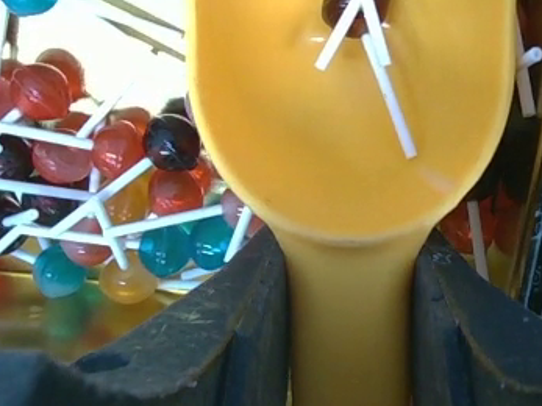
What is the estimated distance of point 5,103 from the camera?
18.2cm

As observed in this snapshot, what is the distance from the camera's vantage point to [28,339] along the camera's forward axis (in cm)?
20.5

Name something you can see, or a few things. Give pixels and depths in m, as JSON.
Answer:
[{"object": "yellow scoop", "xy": [345, 88], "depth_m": 0.138}]

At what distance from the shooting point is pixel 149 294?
0.206 m

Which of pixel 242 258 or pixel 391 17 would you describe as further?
pixel 391 17

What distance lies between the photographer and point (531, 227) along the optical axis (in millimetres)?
141

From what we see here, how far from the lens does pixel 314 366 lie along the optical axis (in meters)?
0.122

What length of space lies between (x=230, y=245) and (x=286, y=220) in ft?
0.221

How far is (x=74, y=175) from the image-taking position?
0.185 m

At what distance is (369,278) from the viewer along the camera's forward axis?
0.385ft

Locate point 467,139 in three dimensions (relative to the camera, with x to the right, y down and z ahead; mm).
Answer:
(37, -12, 124)

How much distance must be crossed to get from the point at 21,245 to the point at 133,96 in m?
0.056

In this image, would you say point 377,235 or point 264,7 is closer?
point 377,235

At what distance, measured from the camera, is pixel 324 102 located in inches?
5.39

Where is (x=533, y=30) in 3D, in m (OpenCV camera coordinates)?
(0.055, -0.036, 0.135)

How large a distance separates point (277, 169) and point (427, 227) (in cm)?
3.0
